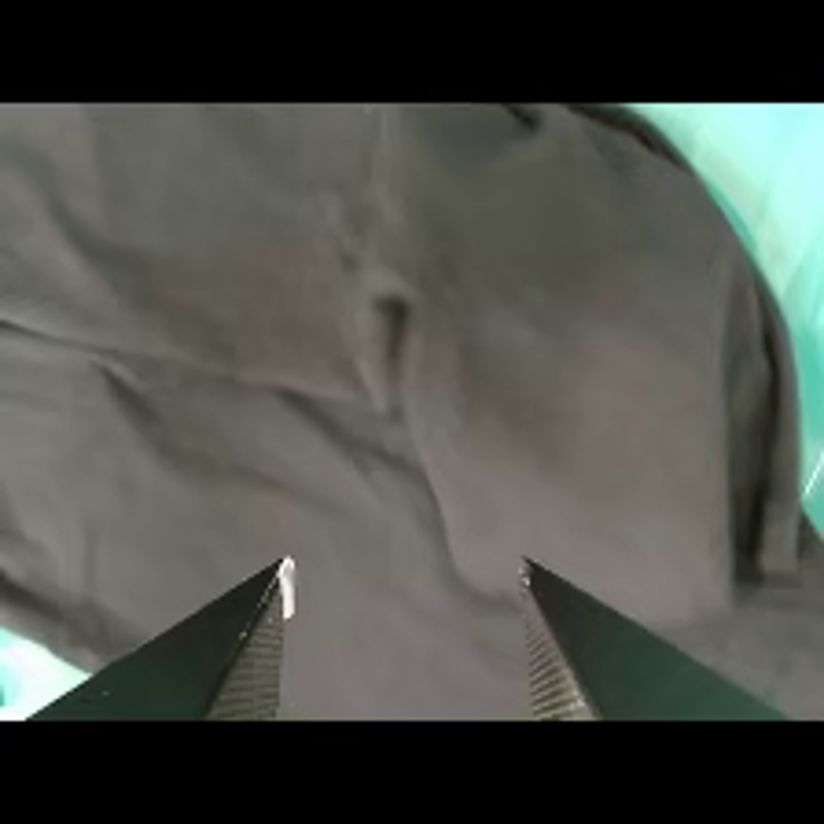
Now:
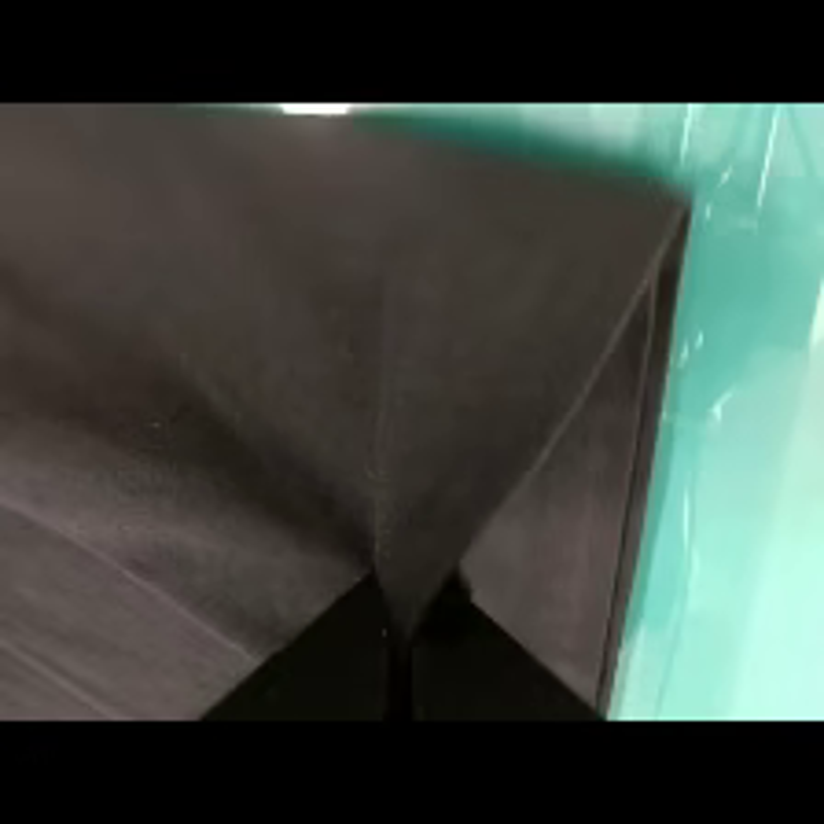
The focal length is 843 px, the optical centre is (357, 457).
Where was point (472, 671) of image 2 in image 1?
on the gripper
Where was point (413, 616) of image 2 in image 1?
on the gripper
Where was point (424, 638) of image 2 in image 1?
on the gripper
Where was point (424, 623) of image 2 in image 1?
on the gripper
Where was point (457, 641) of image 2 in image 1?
on the gripper
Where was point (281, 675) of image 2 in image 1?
on the gripper
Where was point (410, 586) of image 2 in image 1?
on the gripper
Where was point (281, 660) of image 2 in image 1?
on the gripper
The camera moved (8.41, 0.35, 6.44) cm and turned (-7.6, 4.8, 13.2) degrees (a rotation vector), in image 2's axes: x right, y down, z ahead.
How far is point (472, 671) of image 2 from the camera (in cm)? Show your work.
Same point in image 1: it moves with the camera, so can't triangulate
Estimated depth ~ 13.8 cm
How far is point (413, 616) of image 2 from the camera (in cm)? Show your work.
Same point in image 1: it moves with the camera, so can't triangulate
Estimated depth ~ 17.1 cm
